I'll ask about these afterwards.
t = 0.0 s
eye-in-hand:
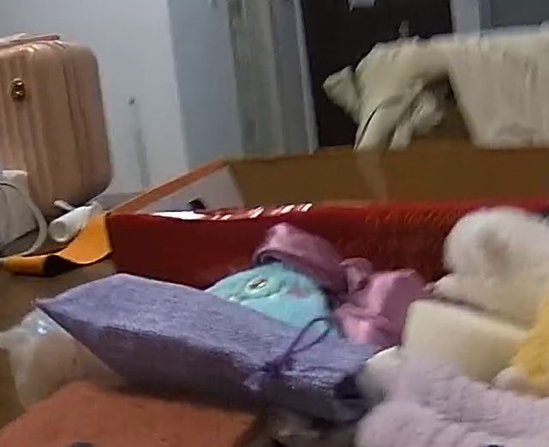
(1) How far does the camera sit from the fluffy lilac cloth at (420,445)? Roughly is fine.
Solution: Depth: 19 centimetres.
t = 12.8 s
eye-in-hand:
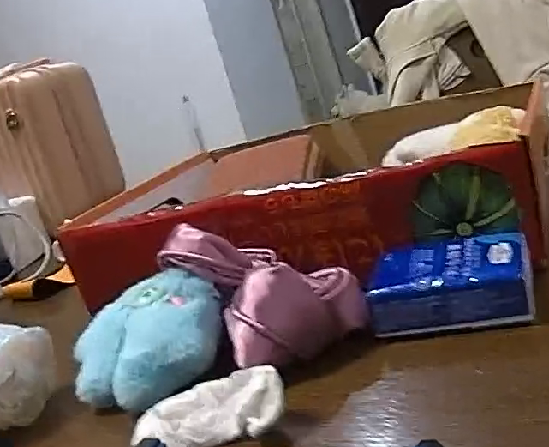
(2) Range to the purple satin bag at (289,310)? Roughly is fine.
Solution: It's 28 centimetres away.
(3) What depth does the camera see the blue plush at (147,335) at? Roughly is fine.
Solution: 30 centimetres or so.
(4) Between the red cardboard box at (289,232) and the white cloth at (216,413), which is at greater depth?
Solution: The red cardboard box, it's more distant.
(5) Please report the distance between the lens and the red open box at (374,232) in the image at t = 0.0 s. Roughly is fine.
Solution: It's about 38 centimetres away.
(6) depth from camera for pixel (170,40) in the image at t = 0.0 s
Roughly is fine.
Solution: The camera is 291 centimetres from pixel (170,40) in the image at t = 0.0 s.
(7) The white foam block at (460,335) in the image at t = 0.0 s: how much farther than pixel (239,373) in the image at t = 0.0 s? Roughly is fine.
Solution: I'd say 3 centimetres.
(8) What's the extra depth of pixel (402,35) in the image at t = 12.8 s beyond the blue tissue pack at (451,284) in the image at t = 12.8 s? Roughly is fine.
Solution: Approximately 97 centimetres.
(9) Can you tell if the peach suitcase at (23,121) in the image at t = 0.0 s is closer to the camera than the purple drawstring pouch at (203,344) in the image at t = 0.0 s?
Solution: No.
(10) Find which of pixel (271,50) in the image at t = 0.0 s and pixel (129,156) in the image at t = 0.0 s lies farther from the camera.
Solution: My answer is pixel (271,50) in the image at t = 0.0 s.
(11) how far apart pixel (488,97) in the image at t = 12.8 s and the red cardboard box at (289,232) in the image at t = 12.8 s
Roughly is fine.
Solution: Close to 24 centimetres.
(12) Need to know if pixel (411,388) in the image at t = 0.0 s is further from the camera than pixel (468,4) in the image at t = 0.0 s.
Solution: No.
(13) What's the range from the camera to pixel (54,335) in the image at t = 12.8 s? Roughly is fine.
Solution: Close to 45 centimetres.
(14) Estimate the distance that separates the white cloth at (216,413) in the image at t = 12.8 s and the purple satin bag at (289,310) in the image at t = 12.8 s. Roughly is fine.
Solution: They're about 6 centimetres apart.
